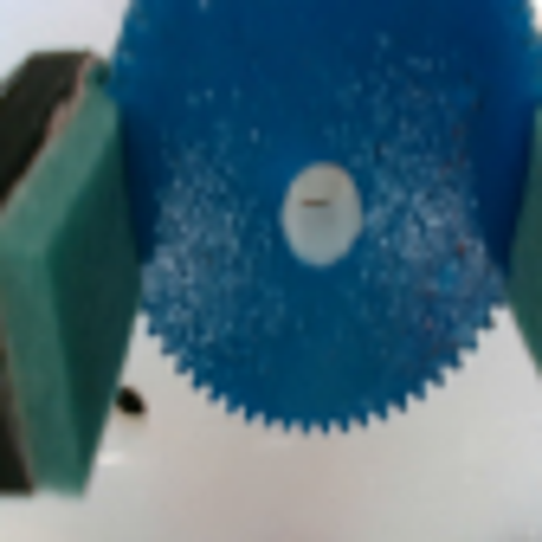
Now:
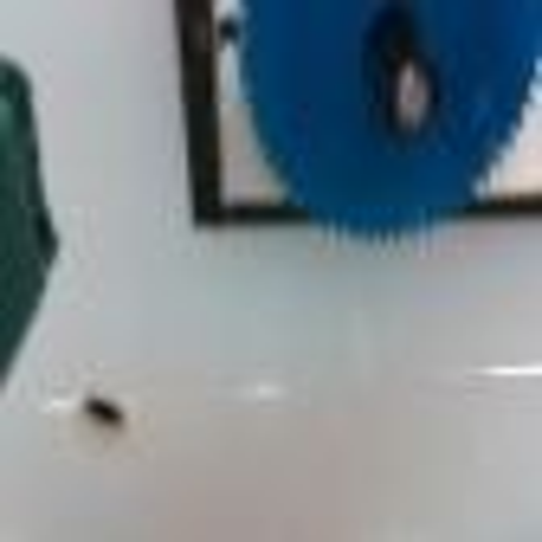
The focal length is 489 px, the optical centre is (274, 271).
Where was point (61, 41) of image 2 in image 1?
out of view
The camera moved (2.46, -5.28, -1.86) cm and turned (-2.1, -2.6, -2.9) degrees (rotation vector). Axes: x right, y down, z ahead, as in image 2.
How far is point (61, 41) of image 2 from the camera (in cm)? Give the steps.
Same point in image 1: out of view, so can't triangulate
Estimated depth ≈ 27.2 cm
